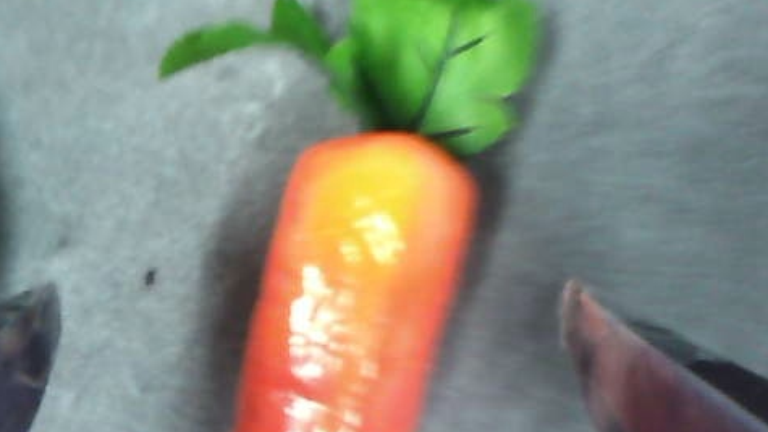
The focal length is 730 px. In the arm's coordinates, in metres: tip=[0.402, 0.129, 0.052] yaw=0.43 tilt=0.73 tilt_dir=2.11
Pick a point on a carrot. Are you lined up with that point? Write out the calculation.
Carrot: pixel (354, 324)
Going straight down, the gripper lands at: (316, 302)
Offset right in the picture ≈ 0.007 m
Offset up in the picture ≈ -0.003 m
Picture right, in the arm's axes = (cos(yaw), sin(yaw)) = (cos(0.43), sin(0.43)) = (0.909, 0.417)
Picture up, in the arm's axes = (-sin(yaw), cos(yaw)) = (-0.417, 0.909)
Move = offset right × picture right + offset up × picture up = 0.007 × (0.909, 0.417) + (-0.003) × (-0.417, 0.909) = (0.008, 0.000) m
New position = tip + move = (0.402, 0.129) + (0.008, 0.000) = (0.410, 0.129) m
Distance to move = √(0.008² + 0.000²) = 0.008 m
Lined up (within 0.02 m)? 0.008 < 0.02, so yes
